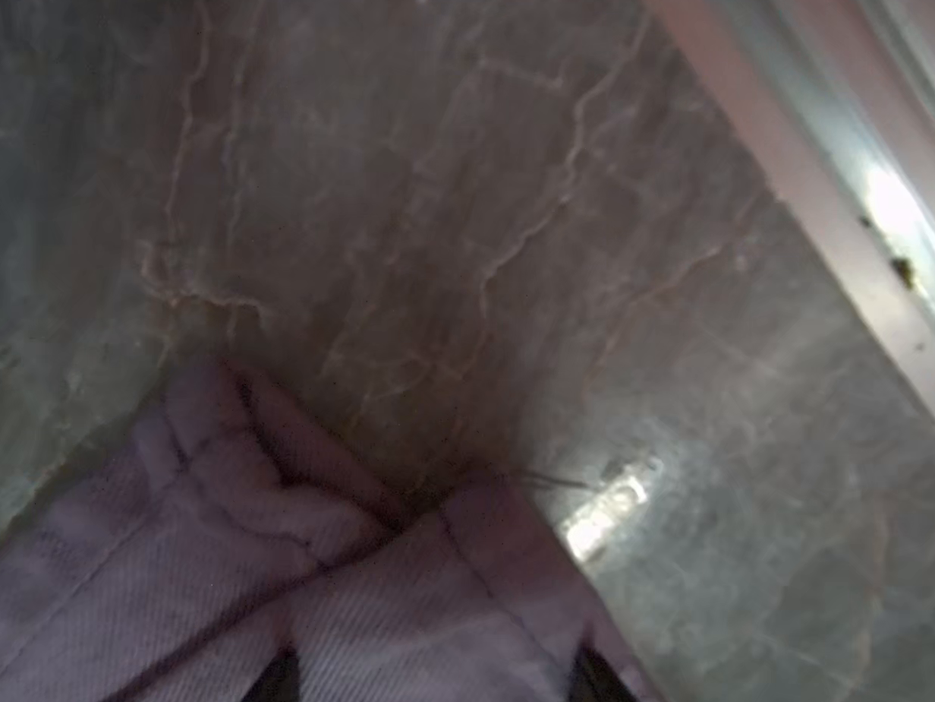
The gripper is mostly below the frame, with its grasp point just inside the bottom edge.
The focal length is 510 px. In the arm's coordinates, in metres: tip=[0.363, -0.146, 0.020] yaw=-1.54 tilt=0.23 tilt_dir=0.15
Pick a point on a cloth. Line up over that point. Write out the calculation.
Cloth: pixel (231, 550)
Going straight down, the gripper lands at: (423, 682)
Error right in the picture ≈ -0.035 m
Error up in the picture ≈ 0.023 m
Picture right, in the arm's axes = (cos(yaw), sin(yaw)) = (cos(-1.54), sin(-1.54)) = (0.031, -1.000)
Picture up, in the arm's axes = (-sin(yaw), cos(yaw)) = (1.000, 0.031)
Move = error right × picture right + error up × picture up = -0.035 × (0.031, -1.000) + 0.023 × (1.000, 0.031) = (0.022, 0.036) m
Target = tip + move = (0.363, -0.146) + (0.022, 0.036) = (0.385, -0.110) m
Length of the move = √(0.022² + 0.036²) = 0.042 m
Already lined up (within 0.02 m)? 0.042 ≥ 0.02, so no
